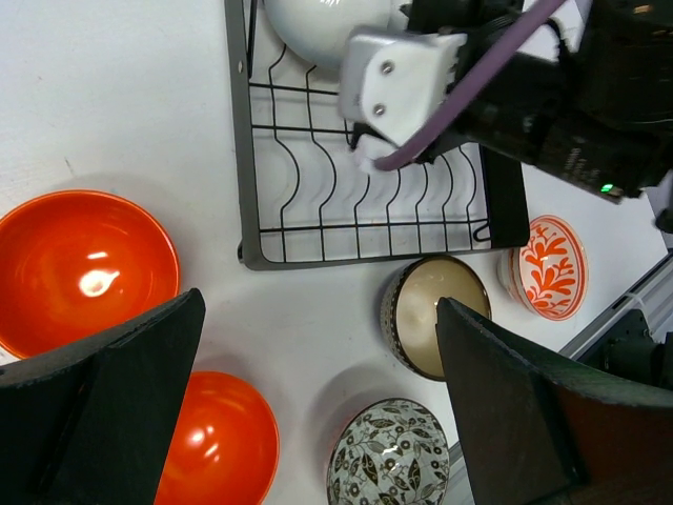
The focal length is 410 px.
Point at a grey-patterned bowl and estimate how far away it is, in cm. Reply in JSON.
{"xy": [389, 460], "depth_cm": 37.9}
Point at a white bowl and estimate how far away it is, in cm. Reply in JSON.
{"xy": [313, 26], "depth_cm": 34.9}
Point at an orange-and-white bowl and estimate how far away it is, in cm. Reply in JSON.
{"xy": [543, 274], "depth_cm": 49.2}
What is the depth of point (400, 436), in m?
0.380
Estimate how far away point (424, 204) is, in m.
0.424
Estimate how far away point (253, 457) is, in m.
0.303
